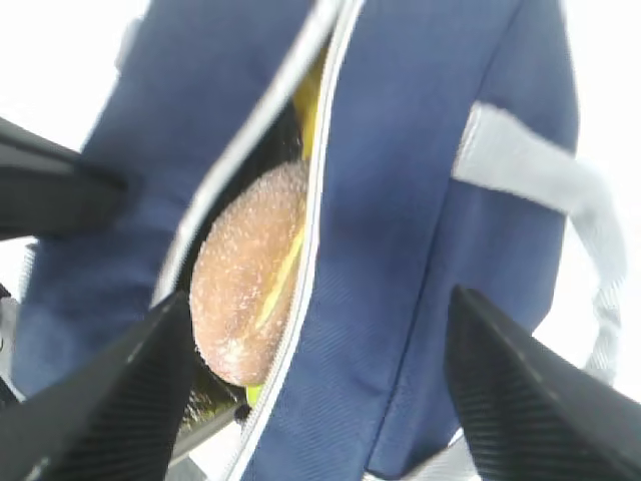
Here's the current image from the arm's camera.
At what distance from the camera does point <173, 38> appear? -> roughly 165 mm
What's the camera-distance offset of point <204, 18> beyond point <48, 402>? -> roughly 88 mm
Need the closer of point <59, 447> and point <183, 161> to the camera. -> point <59, 447>
Depth to point <98, 204>, please. -> roughly 178 mm
please estimate depth for point <2, 197> -> roughly 150 mm
how far away is point <48, 402> from point <2, 197> -> roughly 100 mm
